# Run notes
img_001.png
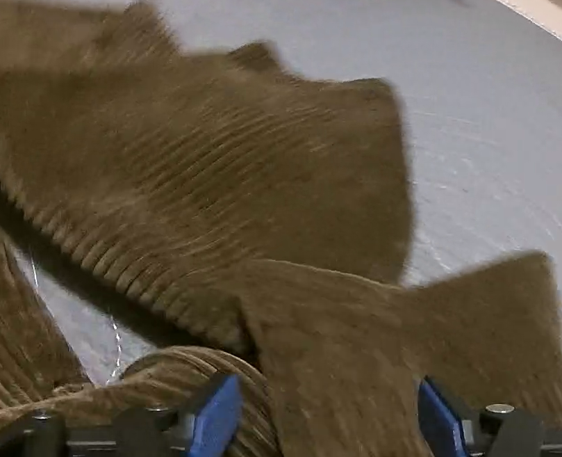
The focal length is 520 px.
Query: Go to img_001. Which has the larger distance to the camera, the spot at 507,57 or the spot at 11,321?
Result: spot at 507,57
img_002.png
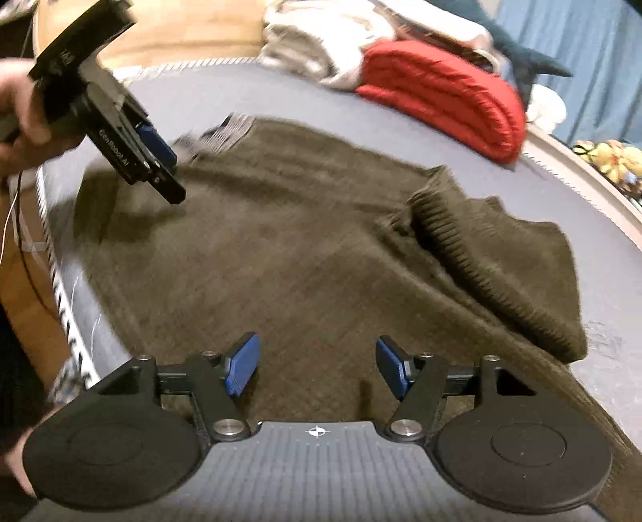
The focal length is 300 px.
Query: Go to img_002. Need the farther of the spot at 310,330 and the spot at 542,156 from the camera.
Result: spot at 542,156
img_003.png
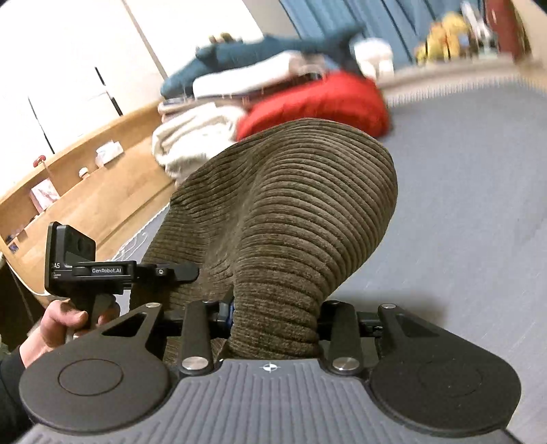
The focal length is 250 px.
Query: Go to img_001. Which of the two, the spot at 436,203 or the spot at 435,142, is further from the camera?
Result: spot at 435,142
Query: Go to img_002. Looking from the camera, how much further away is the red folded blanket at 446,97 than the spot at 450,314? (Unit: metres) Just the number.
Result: 0.521
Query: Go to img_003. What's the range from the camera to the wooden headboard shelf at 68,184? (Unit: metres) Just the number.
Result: 0.990
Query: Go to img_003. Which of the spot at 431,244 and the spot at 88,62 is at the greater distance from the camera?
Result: spot at 88,62
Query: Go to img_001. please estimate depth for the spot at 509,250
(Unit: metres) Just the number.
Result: 0.389
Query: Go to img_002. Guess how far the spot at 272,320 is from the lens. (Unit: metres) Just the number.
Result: 0.227
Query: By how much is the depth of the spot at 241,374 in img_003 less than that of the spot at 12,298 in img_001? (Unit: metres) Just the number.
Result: 0.124
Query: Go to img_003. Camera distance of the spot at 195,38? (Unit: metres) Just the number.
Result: 1.281
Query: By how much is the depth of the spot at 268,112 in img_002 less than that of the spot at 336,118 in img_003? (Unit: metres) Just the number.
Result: 0.168
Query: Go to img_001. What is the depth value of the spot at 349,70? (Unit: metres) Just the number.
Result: 0.510
